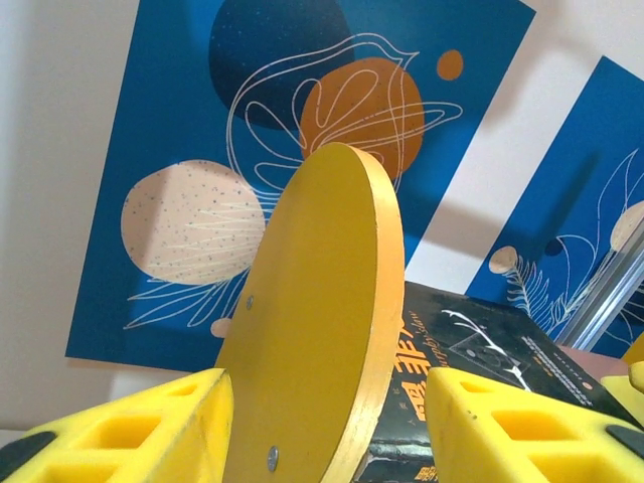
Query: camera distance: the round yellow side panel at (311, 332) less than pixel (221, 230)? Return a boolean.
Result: True
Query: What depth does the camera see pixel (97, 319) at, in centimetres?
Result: 51.0 centimetres.
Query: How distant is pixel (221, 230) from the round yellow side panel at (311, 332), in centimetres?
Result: 34.4 centimetres.
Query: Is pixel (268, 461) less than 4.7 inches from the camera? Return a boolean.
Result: False
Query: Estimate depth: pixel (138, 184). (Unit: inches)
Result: 17.7 inches.
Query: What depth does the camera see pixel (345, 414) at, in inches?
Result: 5.5 inches.
